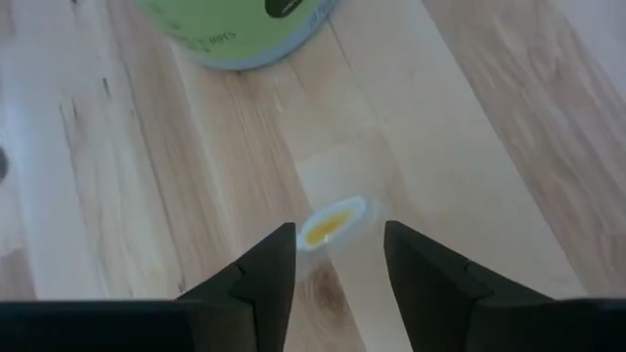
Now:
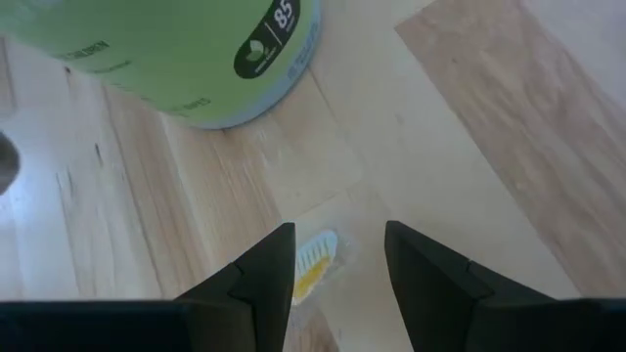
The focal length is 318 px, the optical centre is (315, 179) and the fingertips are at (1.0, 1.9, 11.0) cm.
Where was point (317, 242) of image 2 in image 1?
[328, 198]
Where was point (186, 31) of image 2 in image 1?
out of view
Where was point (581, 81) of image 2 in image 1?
[578, 51]
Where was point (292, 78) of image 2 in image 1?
[313, 26]
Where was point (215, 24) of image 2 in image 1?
out of view
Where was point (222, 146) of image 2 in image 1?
[237, 88]
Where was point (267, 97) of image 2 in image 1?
[287, 42]
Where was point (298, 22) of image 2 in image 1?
out of view
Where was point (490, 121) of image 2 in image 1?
[494, 83]
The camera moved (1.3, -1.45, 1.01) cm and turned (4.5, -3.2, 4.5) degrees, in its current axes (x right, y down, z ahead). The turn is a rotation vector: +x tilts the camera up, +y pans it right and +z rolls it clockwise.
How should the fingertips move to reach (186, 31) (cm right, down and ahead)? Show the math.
Match in image 1: out of view, so can't triangulate
Depth by eye: about 9.9 cm
Right of the camera = (x - centre x) * depth / focal length = (186 - 315) * 9.9 / 318 = -4.0 cm
Down from the camera = (y - centre y) * depth / focal length = (31 - 179) * 9.9 / 318 = -4.6 cm
Offset = (right, down, depth) - fingertips = (-4.0, -4.6, 9.9) - (1.0, 1.9, 11.0) = (-5.0, -6.5, -1.1) cm
Is that point where the fingertips would close? no
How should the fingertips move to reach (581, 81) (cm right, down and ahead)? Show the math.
Match in image 1: (578, 51)
Lens distortion: small
With the camera's turn undone = (578, 51) rotated by (-4.5, 3.2, -4.5) degrees = (590, 53)
Shift in y = 53 - 81 = -28 px
Pixels from centre = 53 - 179 = -126 px
Depth = (focal length * move down - pixels from centre * move ahead) / shift = (318 * (-1.45) - (-126) * 1.01) / (-28) = (-461.1 - (-127.26)) / (-28) = -333.84 / (-28) = 11.9 cm
Right of the camera = (x - centre x) * depth / focal length = (581 - 315) * 11.9 / 318 = 10.0 cm
Down from the camera = (y - centre y) * depth / focal length = (81 - 179) * 11.9 / 318 = -3.7 cm
Offset = (right, down, depth) - fingertips = (10.0, -3.7, 11.9) - (1.0, 1.9, 11.0) = (9.0, -5.6, 0.9) cm
Is that point where the fingertips would close? no
